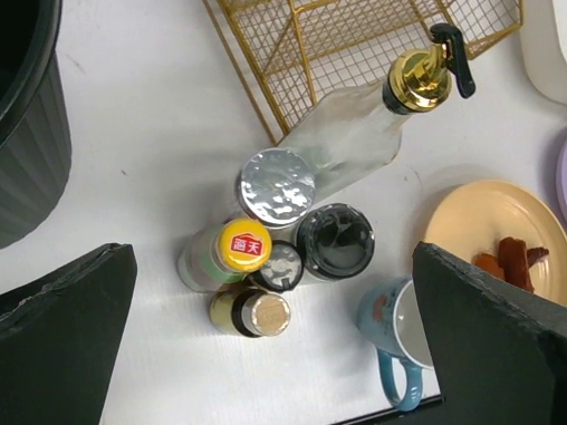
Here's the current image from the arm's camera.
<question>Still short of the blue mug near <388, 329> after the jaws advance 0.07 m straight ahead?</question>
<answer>Yes</answer>
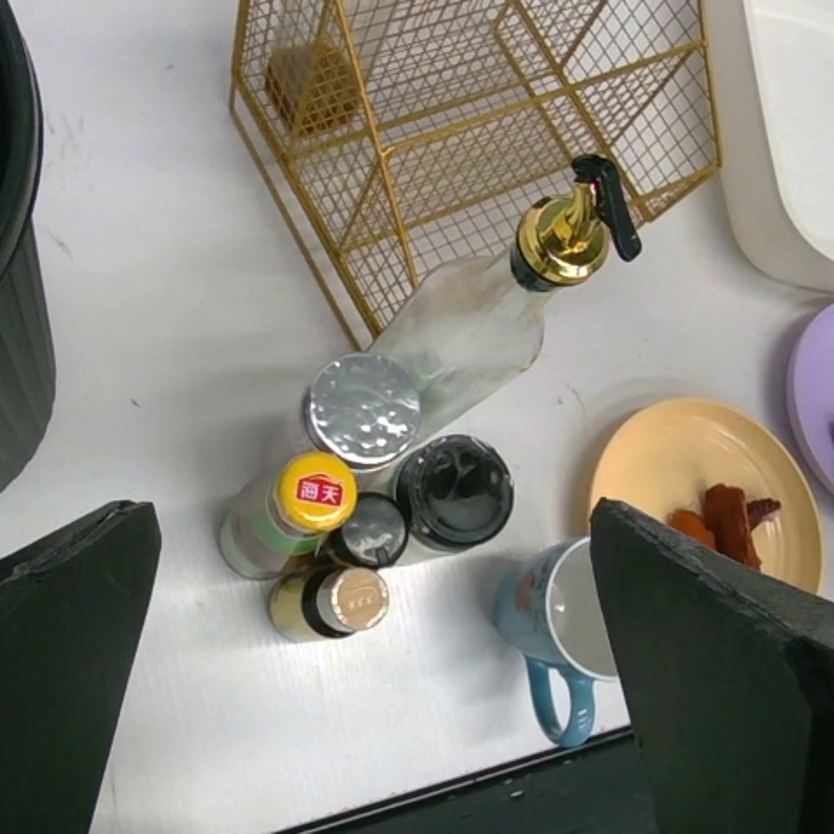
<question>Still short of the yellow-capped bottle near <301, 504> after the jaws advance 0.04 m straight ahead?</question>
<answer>Yes</answer>
